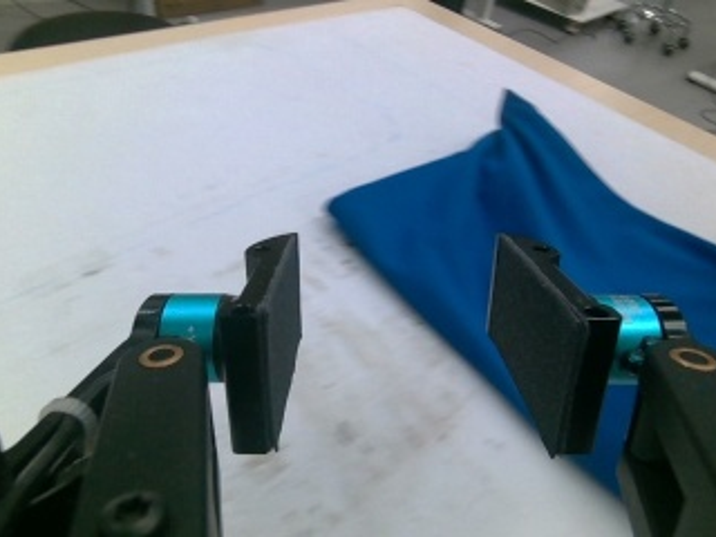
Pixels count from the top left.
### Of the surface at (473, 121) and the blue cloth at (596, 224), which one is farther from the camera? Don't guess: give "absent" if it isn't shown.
surface at (473, 121)

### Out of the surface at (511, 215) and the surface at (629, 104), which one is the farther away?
surface at (629, 104)

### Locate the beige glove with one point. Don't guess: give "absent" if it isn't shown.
absent

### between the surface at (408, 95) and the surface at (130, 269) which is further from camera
surface at (408, 95)

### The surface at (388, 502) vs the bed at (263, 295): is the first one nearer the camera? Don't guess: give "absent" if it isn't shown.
absent

